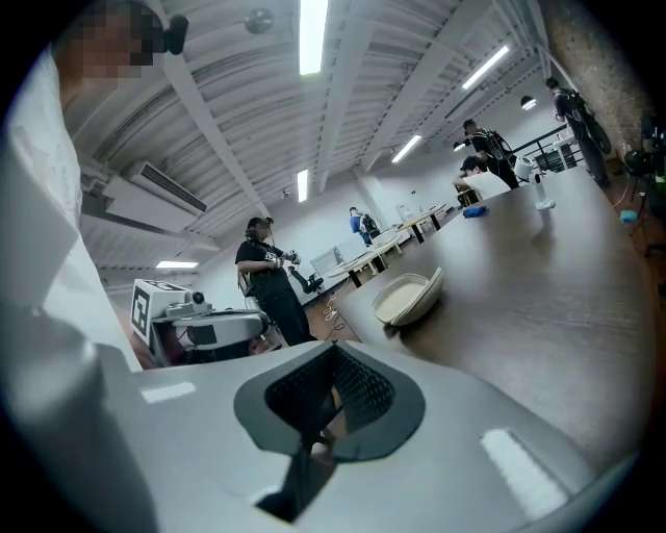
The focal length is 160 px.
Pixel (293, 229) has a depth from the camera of 441 centimetres.
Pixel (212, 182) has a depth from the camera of 212 centimetres.
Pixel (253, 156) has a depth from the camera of 215 centimetres.
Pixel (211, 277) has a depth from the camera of 392 centimetres.
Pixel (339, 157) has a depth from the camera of 372 centimetres.
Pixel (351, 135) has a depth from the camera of 300 centimetres.
